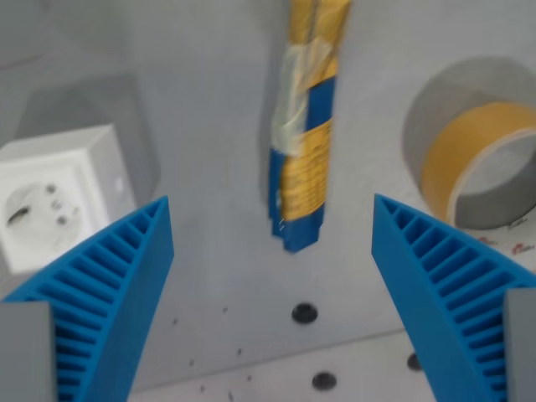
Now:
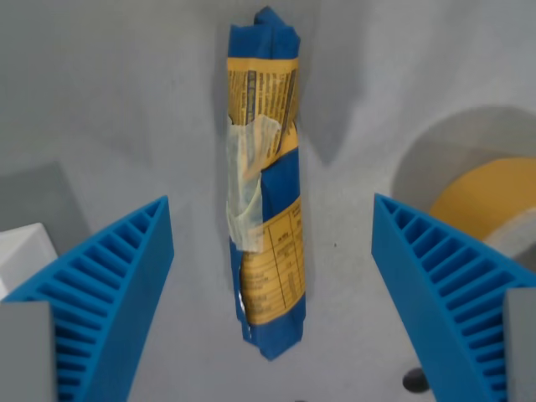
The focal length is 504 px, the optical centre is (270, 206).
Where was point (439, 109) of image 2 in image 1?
[453, 54]
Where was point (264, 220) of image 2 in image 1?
[305, 130]
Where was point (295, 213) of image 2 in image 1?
[327, 130]
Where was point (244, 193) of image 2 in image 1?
[293, 103]
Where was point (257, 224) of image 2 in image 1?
[300, 132]
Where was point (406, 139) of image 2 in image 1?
[423, 78]
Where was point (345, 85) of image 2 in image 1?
[380, 25]
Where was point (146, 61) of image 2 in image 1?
out of view
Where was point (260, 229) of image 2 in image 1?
[301, 137]
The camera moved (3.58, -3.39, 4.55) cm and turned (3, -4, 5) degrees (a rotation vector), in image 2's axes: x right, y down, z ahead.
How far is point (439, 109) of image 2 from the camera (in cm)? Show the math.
Same point in image 1: (453, 54)
Lens distortion: small
Without the rotation = (453, 54) rotated by (-3, 4, -5) degrees = (478, 62)
Disparity in y = 62 - 109 = -47 px
Pixels from centre = 62 - 206 = -144 px
Depth = (focal length * move down - pixels from centre * move ahead) / disparity = (504 * (-3.39) - (-144) * 4.55) / (-47) = (-1708.56 - (-655.2)) / (-47) = -1053.36 / (-47) = 22.4 cm
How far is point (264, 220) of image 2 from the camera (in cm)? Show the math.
Same point in image 1: (305, 130)
Lens distortion: small
Without the rotation = (305, 130) rotated by (-3, 4, -5) degrees = (335, 152)
Disparity in x = 335 - 264 = 71 px
Pixels from centre = 335 - 270 = 65 px
Depth = (focal length * move right - pixels from centre * move ahead) / disparity = (504 * 3.58 - 65 * 4.55) / 71 = (1804.32 - 295.75) / 71 = 1508.57 / 71 = 21.2 cm
